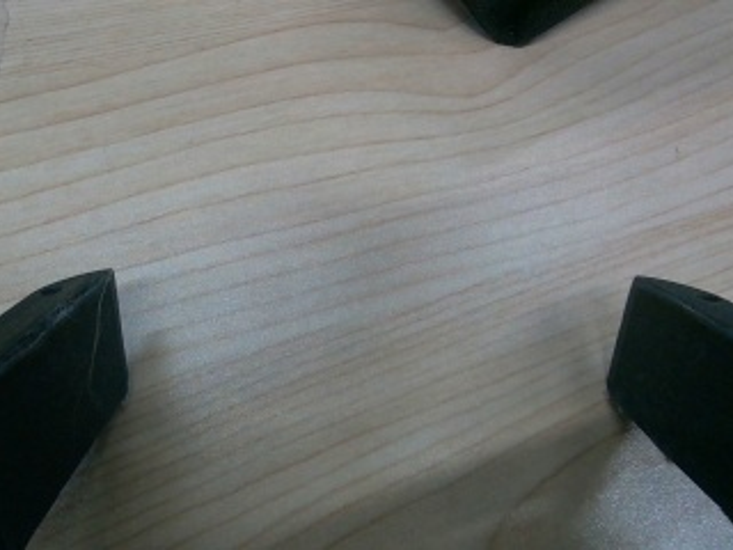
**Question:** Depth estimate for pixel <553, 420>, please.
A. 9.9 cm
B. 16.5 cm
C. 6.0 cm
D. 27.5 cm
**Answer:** A

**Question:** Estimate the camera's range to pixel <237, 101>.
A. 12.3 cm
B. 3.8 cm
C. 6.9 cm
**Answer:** A

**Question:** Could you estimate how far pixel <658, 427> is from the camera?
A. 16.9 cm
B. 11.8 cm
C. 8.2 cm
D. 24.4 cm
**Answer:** C

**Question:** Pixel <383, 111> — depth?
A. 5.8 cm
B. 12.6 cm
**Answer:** B

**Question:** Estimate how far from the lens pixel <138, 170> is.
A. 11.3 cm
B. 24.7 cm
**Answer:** A

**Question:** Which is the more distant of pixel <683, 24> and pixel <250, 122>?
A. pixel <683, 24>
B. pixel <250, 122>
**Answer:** A

